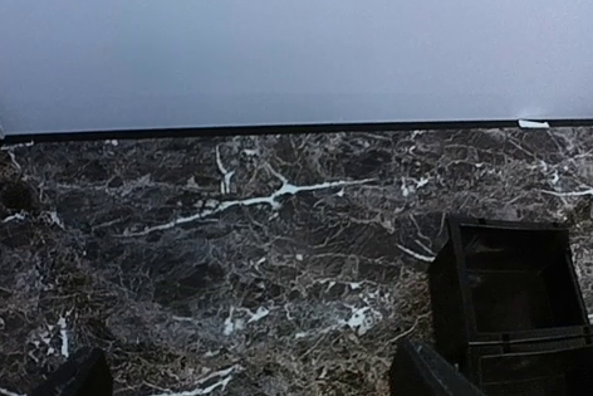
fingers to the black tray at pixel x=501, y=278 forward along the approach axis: 0.230 m.
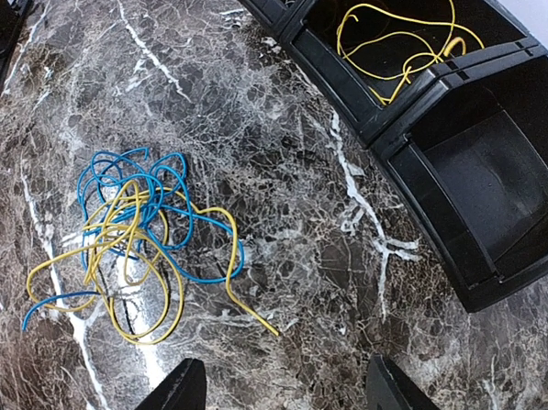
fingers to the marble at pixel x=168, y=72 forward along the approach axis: 0.225 m.
